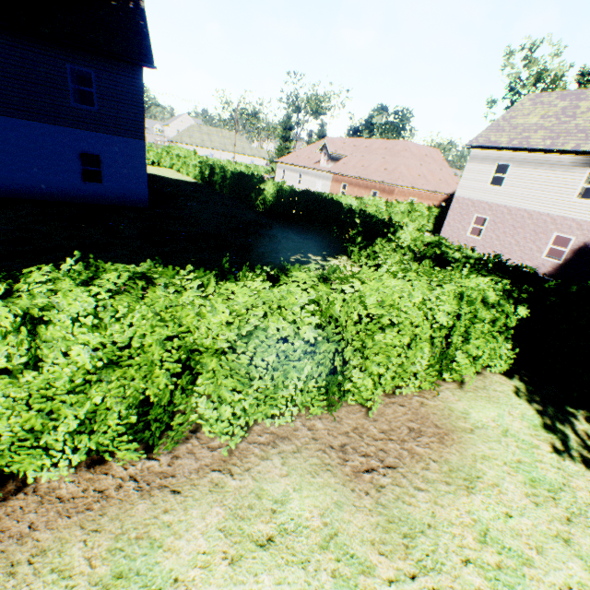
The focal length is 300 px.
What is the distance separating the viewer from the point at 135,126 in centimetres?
1534

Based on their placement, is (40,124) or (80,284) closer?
(80,284)

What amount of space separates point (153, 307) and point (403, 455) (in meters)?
4.20

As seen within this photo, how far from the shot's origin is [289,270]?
480 cm

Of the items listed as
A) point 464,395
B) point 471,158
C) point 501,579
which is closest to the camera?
point 501,579

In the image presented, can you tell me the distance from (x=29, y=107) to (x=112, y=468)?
17.2 m

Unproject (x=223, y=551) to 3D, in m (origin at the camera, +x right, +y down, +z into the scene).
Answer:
(-0.75, 2.69, 3.09)

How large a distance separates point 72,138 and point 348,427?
59.0 feet

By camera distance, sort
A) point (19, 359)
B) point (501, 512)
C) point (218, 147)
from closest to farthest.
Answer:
1. point (19, 359)
2. point (501, 512)
3. point (218, 147)

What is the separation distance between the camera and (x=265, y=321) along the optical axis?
12.2ft

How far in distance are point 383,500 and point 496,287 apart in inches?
187

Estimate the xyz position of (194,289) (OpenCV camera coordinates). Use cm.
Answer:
(-131, -8, 387)

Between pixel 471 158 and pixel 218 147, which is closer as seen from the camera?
pixel 471 158

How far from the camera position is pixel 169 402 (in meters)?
4.73

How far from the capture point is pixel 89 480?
350 centimetres

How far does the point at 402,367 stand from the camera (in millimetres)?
4895

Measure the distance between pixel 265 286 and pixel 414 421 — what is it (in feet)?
11.8

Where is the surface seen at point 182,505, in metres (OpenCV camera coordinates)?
(-1.31, 2.44, 3.42)

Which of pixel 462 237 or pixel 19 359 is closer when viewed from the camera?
pixel 19 359

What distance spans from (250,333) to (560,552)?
4.70 m

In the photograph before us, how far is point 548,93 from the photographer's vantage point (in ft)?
70.0

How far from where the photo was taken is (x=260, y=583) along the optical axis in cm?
292

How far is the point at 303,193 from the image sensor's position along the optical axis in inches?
709
